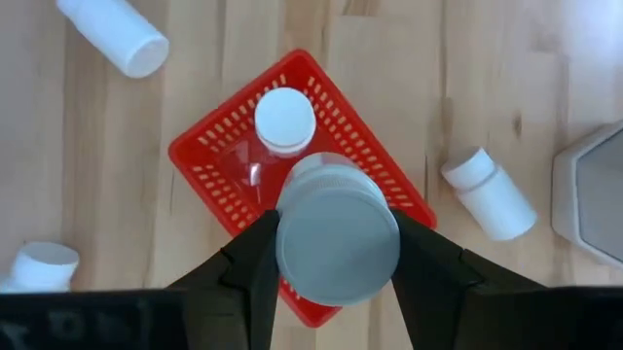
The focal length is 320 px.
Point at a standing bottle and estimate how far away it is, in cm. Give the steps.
Pixel: (284, 122)
Endpoints: (285, 87), (285, 155)
Span in the image = 155 - 87 = 68 px
Physical span ≈ 4.1 cm
Depth = focal length · physical span / span in the image = 320 · 4.1 / 68 = 19.3 cm
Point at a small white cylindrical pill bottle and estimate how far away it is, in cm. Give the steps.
Pixel: (338, 238)
Endpoints: (277, 229), (398, 229)
Span in the image = 398 - 277 = 121 px
Physical span ≈ 3.4 cm
Depth = focal length · physical span / span in the image = 320 · 3.4 / 121 = 9.0 cm
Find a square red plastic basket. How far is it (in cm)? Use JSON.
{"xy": [209, 156], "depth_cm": 24.6}
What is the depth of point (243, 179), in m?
0.257
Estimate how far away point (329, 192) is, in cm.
8.8
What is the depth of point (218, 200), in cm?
21.1
